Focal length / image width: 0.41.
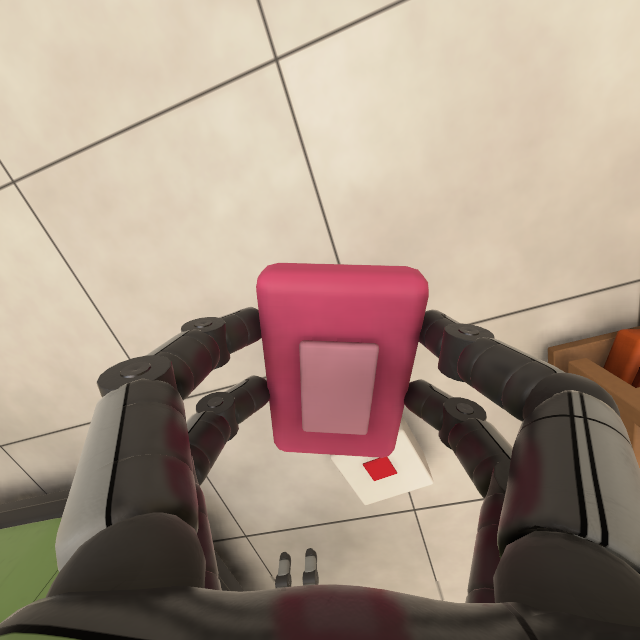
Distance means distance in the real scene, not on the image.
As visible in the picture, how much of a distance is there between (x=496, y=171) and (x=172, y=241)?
1.105 ft

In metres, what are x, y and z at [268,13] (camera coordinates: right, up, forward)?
(-0.043, 0.254, 0.232)

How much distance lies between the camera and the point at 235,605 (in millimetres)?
31

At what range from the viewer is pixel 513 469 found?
5.4 centimetres

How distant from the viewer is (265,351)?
125 mm

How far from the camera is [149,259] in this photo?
318mm

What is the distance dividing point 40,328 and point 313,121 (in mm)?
416

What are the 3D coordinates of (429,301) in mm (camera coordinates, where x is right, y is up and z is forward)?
(124, 21, 318)

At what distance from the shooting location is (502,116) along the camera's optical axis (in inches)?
9.83

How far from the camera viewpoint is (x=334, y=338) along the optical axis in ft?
0.38

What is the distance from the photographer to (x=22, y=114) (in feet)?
0.89

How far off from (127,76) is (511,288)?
0.43m

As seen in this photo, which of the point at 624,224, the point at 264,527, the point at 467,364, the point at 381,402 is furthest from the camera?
the point at 264,527

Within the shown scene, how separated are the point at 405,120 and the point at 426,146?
30 millimetres

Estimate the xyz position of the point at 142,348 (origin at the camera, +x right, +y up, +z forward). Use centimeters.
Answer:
(-23.0, -3.7, 36.3)

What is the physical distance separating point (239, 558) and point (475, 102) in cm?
75.6

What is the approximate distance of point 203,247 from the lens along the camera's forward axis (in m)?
0.31

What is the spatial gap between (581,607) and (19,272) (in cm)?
49.8

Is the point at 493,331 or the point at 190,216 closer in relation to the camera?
the point at 190,216

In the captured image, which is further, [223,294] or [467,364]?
[223,294]

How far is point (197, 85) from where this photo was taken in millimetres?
254

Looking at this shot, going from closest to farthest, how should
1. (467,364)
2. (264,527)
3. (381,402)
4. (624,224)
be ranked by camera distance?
(467,364) → (381,402) → (624,224) → (264,527)

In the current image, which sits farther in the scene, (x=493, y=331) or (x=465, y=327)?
(x=493, y=331)
